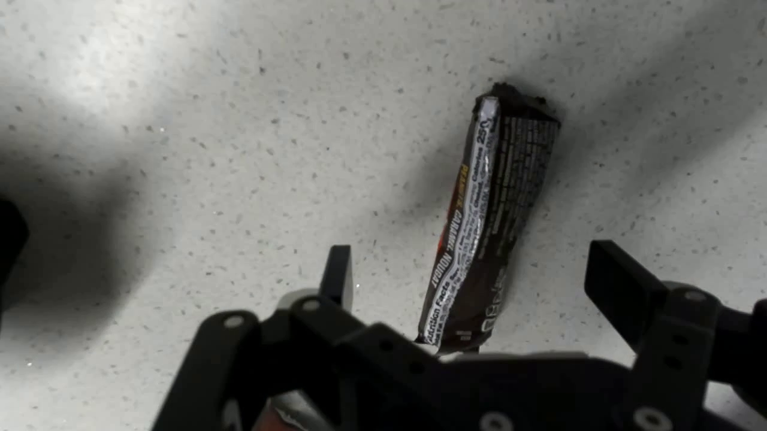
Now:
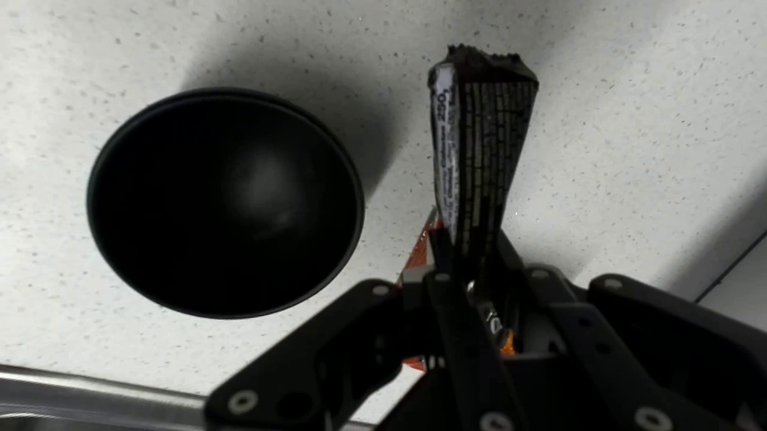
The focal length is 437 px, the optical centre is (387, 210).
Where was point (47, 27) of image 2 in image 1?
out of view
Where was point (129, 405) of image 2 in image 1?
out of view
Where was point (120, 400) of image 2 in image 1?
out of view
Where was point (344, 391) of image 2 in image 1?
on the gripper
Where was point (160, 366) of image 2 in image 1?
out of view
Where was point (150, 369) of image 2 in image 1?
out of view
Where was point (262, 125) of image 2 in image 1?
out of view
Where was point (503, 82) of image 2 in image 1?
moved
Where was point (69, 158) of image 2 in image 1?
out of view
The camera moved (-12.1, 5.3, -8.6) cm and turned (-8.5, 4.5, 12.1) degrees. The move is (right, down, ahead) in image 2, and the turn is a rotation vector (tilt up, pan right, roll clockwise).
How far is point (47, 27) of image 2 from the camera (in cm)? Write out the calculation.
Same point in image 1: out of view, so can't triangulate
Depth ~ 20.1 cm
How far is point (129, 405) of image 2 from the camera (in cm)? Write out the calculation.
Same point in image 1: out of view, so can't triangulate
Depth ~ 32.5 cm
